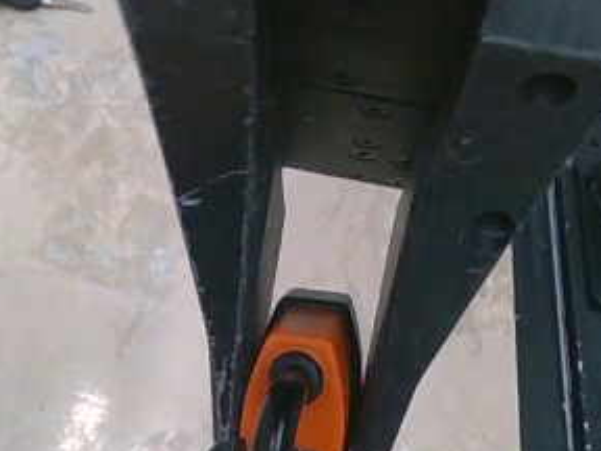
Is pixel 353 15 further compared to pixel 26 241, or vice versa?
pixel 26 241

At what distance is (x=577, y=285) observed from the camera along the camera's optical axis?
544 millimetres

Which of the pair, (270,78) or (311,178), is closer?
(270,78)

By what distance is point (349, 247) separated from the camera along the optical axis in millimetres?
526

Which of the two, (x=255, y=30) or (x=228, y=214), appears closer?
(x=255, y=30)

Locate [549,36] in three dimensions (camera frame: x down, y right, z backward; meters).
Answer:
(-0.025, 0.034, -0.115)

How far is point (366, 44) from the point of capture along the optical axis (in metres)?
0.143

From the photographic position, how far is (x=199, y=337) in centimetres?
46.0

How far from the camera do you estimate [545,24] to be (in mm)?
115

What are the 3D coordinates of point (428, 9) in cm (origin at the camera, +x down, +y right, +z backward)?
(-3.3, 2.0, -13.1)

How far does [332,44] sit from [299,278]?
0.362m

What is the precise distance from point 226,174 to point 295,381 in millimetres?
40

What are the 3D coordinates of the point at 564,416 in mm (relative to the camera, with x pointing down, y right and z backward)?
(116, 161, -482)

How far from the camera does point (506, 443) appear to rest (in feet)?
1.511

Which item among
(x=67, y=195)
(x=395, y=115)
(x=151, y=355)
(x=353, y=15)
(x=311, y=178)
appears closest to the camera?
(x=353, y=15)

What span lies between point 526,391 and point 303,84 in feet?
1.242

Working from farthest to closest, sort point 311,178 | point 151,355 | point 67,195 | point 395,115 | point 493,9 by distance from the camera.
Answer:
1. point 311,178
2. point 67,195
3. point 151,355
4. point 395,115
5. point 493,9

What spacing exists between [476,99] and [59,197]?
1.352ft

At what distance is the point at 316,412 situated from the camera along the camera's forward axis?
0.152 m

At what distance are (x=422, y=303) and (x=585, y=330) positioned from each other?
404mm

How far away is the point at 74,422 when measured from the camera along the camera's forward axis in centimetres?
41.2

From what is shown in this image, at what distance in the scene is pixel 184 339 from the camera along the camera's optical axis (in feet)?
1.500

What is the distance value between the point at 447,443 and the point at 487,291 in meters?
0.118
